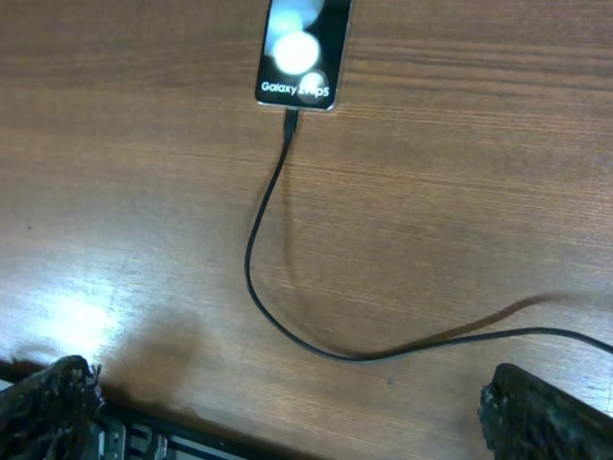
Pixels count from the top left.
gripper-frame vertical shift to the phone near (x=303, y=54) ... 6.1 centimetres up
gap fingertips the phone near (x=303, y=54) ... 30.3 centimetres
